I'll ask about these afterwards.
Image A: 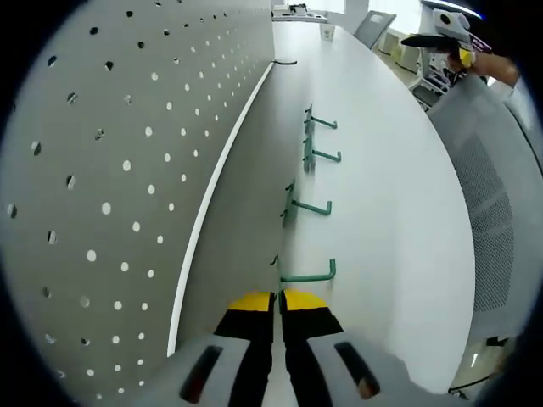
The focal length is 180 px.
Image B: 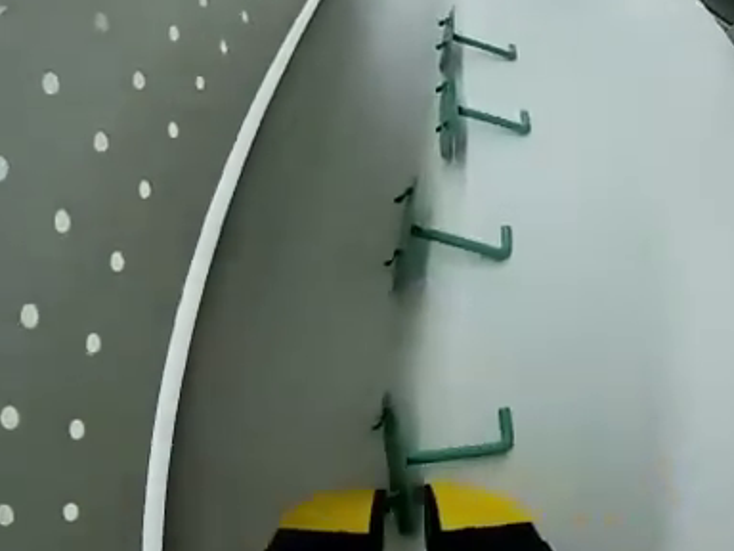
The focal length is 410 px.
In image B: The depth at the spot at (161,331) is 133 millimetres.
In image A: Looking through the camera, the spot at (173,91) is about 90 millimetres away.
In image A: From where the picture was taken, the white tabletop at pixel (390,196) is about 166 millimetres away.
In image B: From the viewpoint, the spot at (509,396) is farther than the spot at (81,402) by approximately 35 millimetres.
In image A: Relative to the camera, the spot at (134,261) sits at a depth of 82 millimetres.
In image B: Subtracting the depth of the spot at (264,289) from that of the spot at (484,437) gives -31 millimetres.
